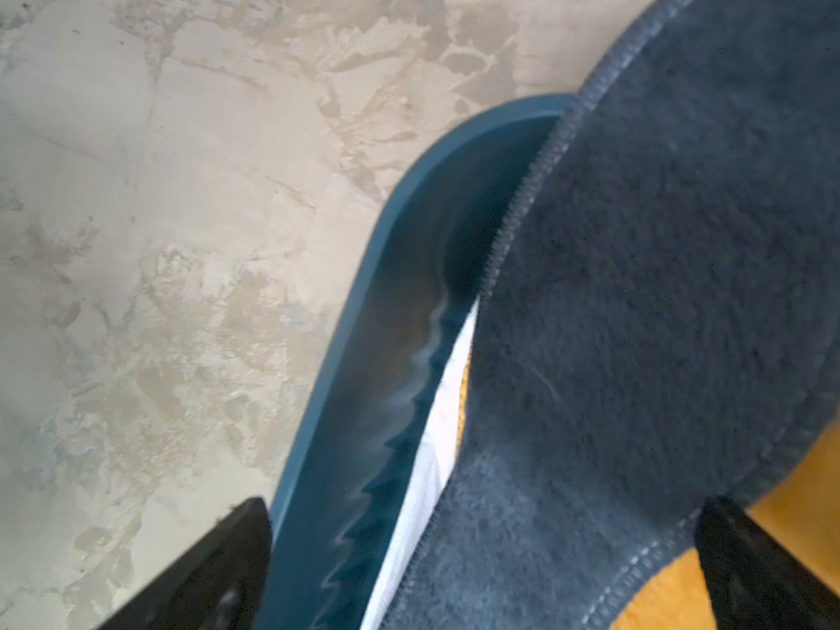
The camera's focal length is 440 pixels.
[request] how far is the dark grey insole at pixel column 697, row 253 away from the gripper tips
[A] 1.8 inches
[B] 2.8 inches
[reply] [B]
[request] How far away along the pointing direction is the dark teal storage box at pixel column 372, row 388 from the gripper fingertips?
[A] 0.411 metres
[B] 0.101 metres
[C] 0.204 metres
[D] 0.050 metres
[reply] [D]
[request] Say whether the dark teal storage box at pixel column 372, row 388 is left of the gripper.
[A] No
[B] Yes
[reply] [B]
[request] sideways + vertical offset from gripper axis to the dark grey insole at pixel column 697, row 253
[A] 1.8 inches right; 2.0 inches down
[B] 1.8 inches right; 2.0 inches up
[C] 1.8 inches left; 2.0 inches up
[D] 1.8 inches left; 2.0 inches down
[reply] [B]
